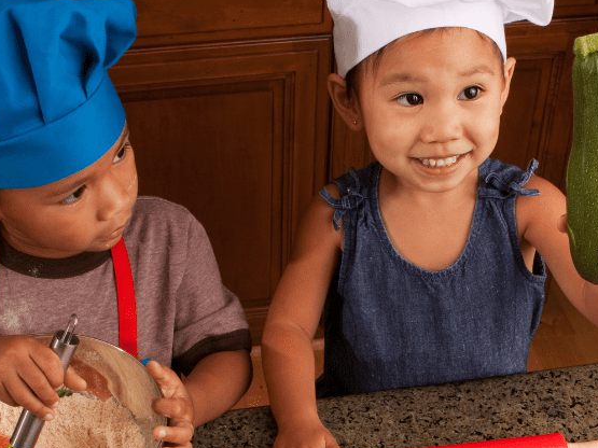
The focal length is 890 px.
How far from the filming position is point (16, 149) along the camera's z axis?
0.80 m

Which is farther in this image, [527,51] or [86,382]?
[527,51]

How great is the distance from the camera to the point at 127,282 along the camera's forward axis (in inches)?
41.2

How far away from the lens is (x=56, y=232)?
90 centimetres

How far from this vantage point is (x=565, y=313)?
224cm

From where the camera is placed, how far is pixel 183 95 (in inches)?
67.5

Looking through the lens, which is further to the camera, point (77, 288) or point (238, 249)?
point (238, 249)

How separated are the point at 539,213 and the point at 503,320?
159 millimetres

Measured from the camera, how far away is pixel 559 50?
5.73 ft

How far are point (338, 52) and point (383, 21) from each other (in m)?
0.10

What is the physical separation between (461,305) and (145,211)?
416mm

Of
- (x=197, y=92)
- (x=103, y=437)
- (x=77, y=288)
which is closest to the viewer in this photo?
(x=103, y=437)

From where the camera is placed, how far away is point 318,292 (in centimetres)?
109

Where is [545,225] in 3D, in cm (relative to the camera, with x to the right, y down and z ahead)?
(30, 0, 107)

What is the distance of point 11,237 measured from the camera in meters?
1.02

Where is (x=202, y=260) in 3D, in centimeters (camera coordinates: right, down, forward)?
(-12, 4, 110)

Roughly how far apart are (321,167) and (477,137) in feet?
3.14

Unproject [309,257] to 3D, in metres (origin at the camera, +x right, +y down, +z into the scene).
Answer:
(0.01, 0.04, 1.11)

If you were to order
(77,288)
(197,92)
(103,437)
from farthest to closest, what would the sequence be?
(197,92), (77,288), (103,437)

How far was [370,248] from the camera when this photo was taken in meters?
1.11

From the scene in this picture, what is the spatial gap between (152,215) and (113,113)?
24cm

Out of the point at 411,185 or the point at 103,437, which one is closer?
the point at 103,437

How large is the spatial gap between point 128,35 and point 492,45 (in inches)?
14.8
